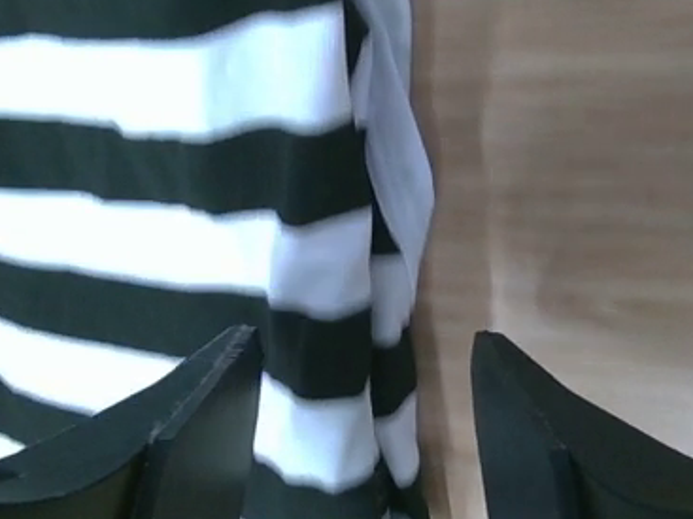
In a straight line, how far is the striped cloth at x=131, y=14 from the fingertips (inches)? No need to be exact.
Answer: 3
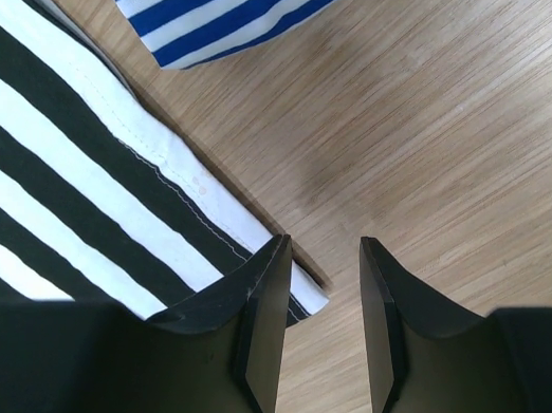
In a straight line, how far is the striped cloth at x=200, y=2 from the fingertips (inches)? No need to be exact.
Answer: 3
